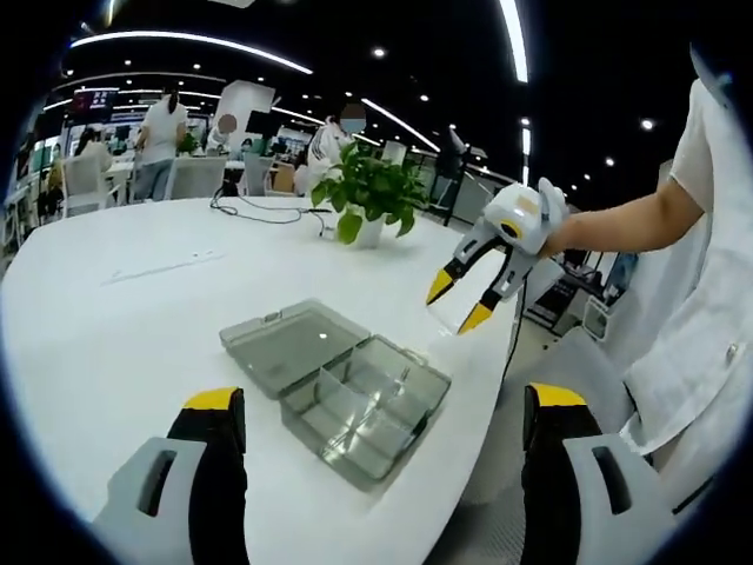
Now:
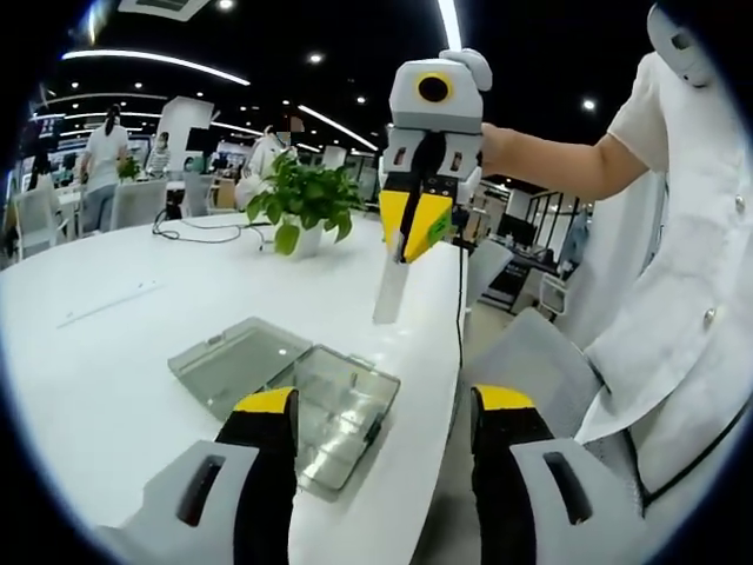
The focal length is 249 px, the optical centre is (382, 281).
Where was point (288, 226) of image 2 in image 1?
[352, 216]
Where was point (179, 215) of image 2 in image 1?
[236, 193]
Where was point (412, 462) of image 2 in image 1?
[449, 461]
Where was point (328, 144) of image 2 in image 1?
[389, 139]
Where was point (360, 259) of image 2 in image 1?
[420, 256]
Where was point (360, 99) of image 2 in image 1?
[423, 97]
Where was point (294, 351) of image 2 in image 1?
[352, 338]
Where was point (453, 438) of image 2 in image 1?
[486, 448]
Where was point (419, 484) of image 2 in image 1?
[451, 484]
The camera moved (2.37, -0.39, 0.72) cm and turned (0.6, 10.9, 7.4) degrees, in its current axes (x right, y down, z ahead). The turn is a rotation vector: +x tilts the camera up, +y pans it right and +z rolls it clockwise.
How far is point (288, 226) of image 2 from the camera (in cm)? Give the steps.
Match in image 1: (352, 216)
Lens distortion: small
With the camera's turn undone = (352, 216) rotated by (-0.6, -10.9, -7.4) degrees = (294, 224)
Shift in x = 294 - 288 = 6 px, too small to triangulate
Estimated depth: about 62.4 cm
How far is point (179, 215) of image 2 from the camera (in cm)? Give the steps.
Match in image 1: (236, 193)
Lens distortion: too large to triangulate
Estimated depth: about 183.2 cm
